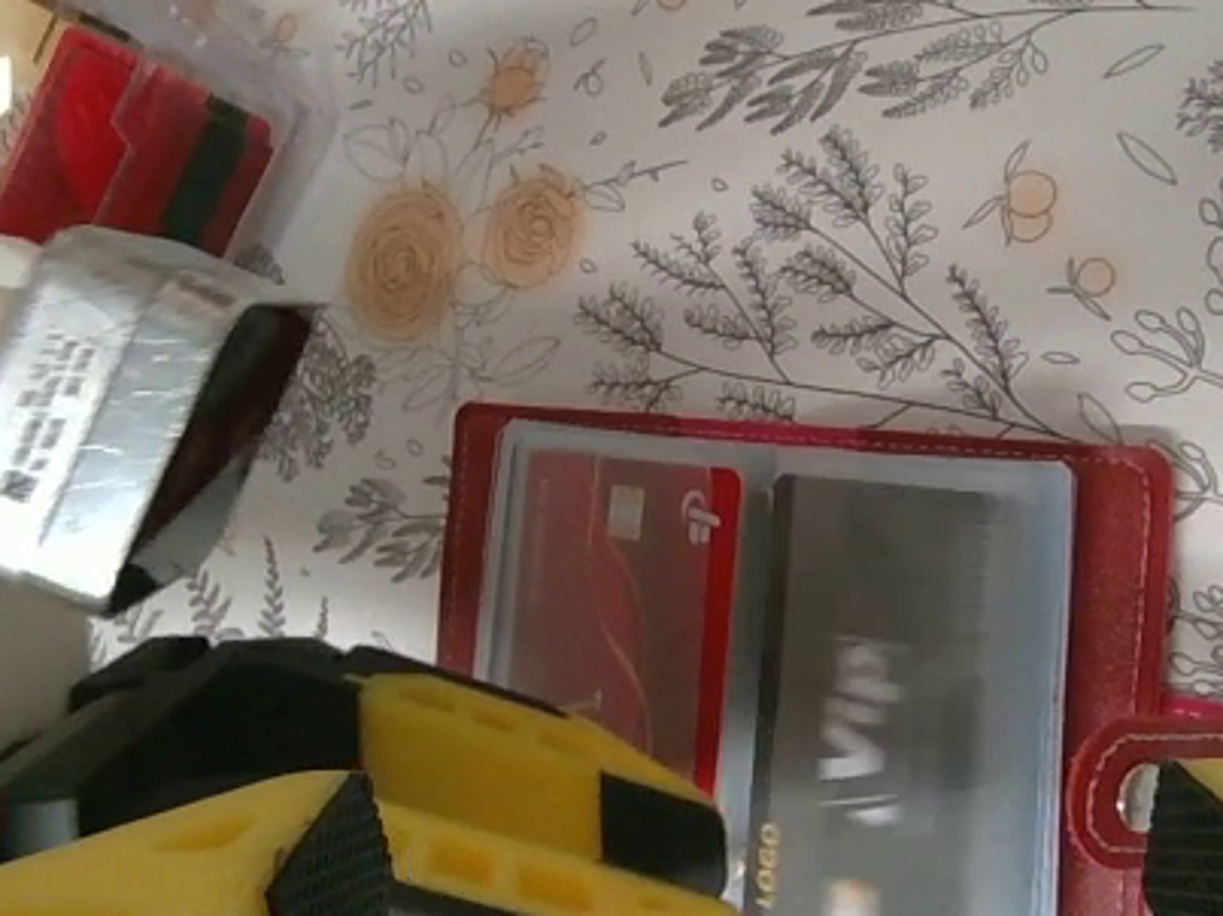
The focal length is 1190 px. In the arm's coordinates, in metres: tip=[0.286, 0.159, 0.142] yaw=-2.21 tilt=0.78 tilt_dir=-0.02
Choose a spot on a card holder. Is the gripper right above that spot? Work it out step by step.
Card holder: at (1121, 614)
Where the gripper would land: (1131, 681)
Offset right in the picture ≈ -0.001 m
Offset up in the picture ≈ 0.012 m
Picture right, in the arm's axes = (cos(yaw), sin(yaw)) = (cos(-2.21), sin(-2.21)) = (-0.597, -0.803)
Picture up, in the arm's axes = (-sin(yaw), cos(yaw)) = (0.803, -0.597)
Move = offset right × picture right + offset up × picture up = -0.001 × (-0.597, -0.803) + 0.012 × (0.803, -0.597) = (0.010, -0.006) m
Goal = tip + move = (0.286, 0.159) + (0.010, -0.006) = (0.296, 0.153) m
Length of the move = √(0.010² + (-0.006)²) = 0.012 m
Lined up (within 0.02 m)? 0.012 < 0.02, so yes
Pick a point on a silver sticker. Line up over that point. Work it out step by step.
Silver sticker: at (80, 438)
Where the gripper would land: (1131, 681)
Offset right in the picture ≈ -0.085 m
Offset up in the picture ≈ 0.036 m
Picture right, in the arm's axes = (cos(yaw), sin(yaw)) = (cos(-2.21), sin(-2.21)) = (-0.597, -0.803)
Picture up, in the arm's axes = (-sin(yaw), cos(yaw)) = (0.803, -0.597)
Move = offset right × picture right + offset up × picture up = -0.085 × (-0.597, -0.803) + 0.036 × (0.803, -0.597) = (0.080, 0.047) m
Goal = tip + move = (0.286, 0.159) + (0.080, 0.047) = (0.366, 0.206) m
Length of the move = √(0.080² + 0.047²) = 0.093 m
Lined up to begin with (within 0.02 m)? 0.093 ≥ 0.02, so no
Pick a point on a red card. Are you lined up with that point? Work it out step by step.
Red card: at (626, 614)
Where the gripper would land: (1131, 681)
Offset right in the picture ≈ -0.100 m
Offset up in the picture ≈ 0.012 m
Picture right, in the arm's axes = (cos(yaw), sin(yaw)) = (cos(-2.21), sin(-2.21)) = (-0.597, -0.803)
Picture up, in the arm's axes = (-sin(yaw), cos(yaw)) = (0.803, -0.597)
Move = offset right × picture right + offset up × picture up = -0.100 × (-0.597, -0.803) + 0.012 × (0.803, -0.597) = (0.069, 0.073) m
Goal = tip + move = (0.286, 0.159) + (0.069, 0.073) = (0.355, 0.232) m
Length of the move = √(0.069² + 0.073²) = 0.100 m
Lined up (within 0.02 m)? 0.100 ≥ 0.02, so no
